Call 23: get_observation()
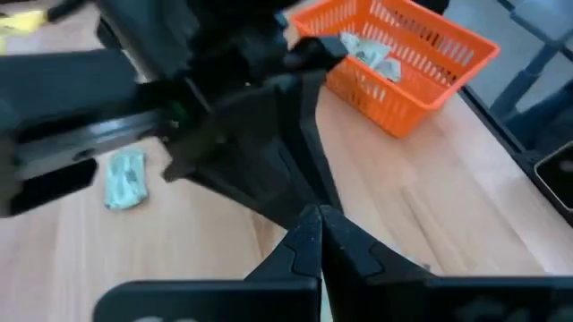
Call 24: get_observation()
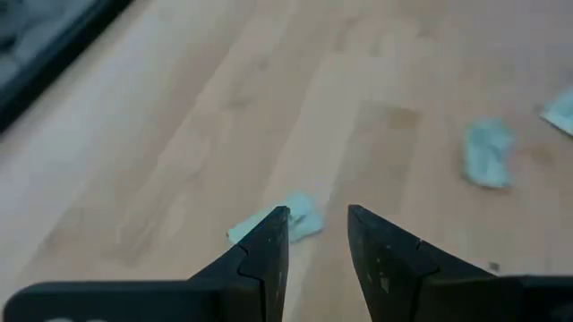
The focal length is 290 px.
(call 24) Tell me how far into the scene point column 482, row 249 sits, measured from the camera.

approx. 7.1 inches

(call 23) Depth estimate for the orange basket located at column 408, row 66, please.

approx. 12.2 inches

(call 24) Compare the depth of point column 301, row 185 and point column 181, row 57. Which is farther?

point column 181, row 57

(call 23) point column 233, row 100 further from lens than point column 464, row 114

no

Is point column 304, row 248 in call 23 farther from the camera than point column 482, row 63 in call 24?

no

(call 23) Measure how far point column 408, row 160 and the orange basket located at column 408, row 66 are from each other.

approx. 4.7 inches

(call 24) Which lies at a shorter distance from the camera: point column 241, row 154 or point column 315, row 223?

point column 315, row 223

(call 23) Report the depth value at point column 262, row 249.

approx. 8.2 inches

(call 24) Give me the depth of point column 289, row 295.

approx. 7.1 inches

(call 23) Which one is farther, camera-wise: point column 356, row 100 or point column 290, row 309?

point column 356, row 100

